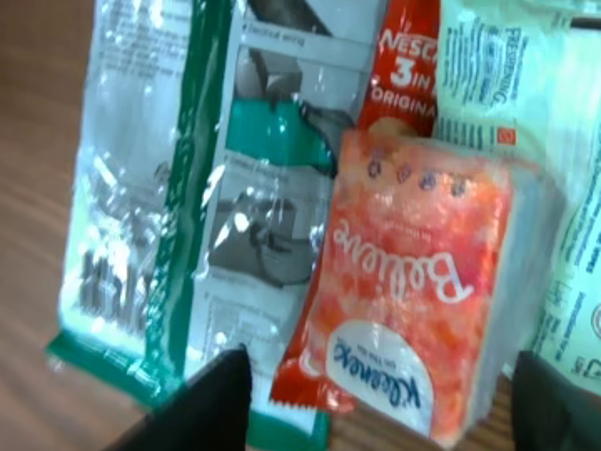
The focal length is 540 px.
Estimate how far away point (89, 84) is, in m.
0.224
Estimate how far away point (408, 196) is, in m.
0.139
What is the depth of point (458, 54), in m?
0.153
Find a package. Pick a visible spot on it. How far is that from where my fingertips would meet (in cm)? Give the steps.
Where the fingertips would meet: pixel (379, 376), depth: about 9.5 cm
Package: pixel (443, 229), depth: about 13.3 cm
Forward = object depth - fingertip depth = 13.3 - 9.5 = 3.8 cm
Right of the fingertips: about 1.6 cm
Down from the fingertips: about -2.2 cm
Total distance = sqrt(forward^2 + right^2 + down^2) = sqrt(3.8^2 + 1.6^2 + (-2.2)^2) = 4.7 cm
